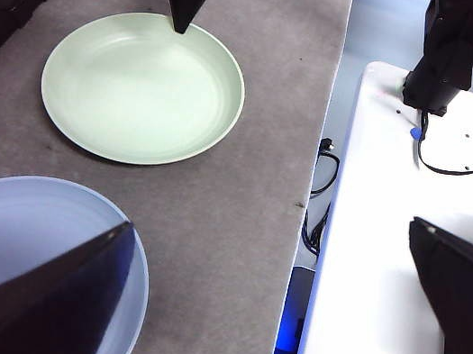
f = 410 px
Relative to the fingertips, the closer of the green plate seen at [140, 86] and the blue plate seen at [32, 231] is the blue plate.
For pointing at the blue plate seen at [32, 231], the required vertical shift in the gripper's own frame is down.
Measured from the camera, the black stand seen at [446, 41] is 44.2 centimeters away.
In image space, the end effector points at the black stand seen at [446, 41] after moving up.
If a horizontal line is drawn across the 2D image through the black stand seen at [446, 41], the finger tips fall below it.
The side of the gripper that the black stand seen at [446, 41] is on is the right.
